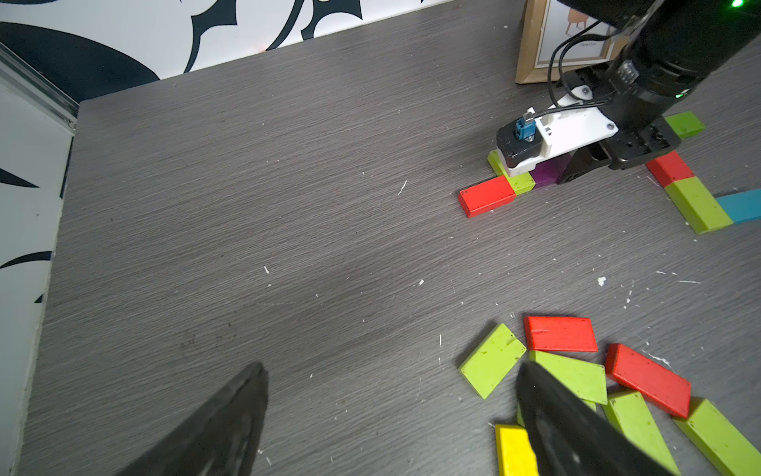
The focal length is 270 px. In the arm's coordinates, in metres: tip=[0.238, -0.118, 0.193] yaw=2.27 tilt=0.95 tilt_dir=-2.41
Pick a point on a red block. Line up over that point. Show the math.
Red block: pixel (630, 367)
Going straight down, the gripper lands at: (396, 378)
Gap right in the image ≈ 0.210 m
Gap up in the image ≈ 0.007 m
Image right, in the arm's axes = (cos(yaw), sin(yaw)) = (cos(2.27), sin(2.27)) = (-0.644, 0.765)
Image up, in the arm's axes = (-sin(yaw), cos(yaw)) = (-0.765, -0.644)
Move = gap right · image right + gap up · image up = 0.210 · (-0.644, 0.765) + 0.007 · (-0.765, -0.644) = (-0.141, 0.156) m
New position = tip + move = (0.238, -0.118) + (-0.141, 0.156) = (0.097, 0.038) m
Length of the move = √((-0.141)² + 0.156²) = 0.210 m
Lined up before the move (within 0.02 m)? 0.210 ≥ 0.02, so no
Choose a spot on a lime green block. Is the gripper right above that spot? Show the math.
Lime green block: pixel (693, 205)
Going straight down, the gripper lands at: (396, 378)
Gap right in the image ≈ 0.338 m
Gap up in the image ≈ 0.159 m
Image right, in the arm's axes = (cos(yaw), sin(yaw)) = (cos(2.27), sin(2.27)) = (-0.644, 0.765)
Image up, in the arm's axes = (-sin(yaw), cos(yaw)) = (-0.765, -0.644)
Move = gap right · image right + gap up · image up = 0.338 · (-0.644, 0.765) + 0.159 · (-0.765, -0.644) = (-0.339, 0.156) m
New position = tip + move = (0.238, -0.118) + (-0.339, 0.156) = (-0.101, 0.038) m
Length of the move = √((-0.339)² + 0.156²) = 0.373 m
Lined up (within 0.02 m)? 0.373 ≥ 0.02, so no
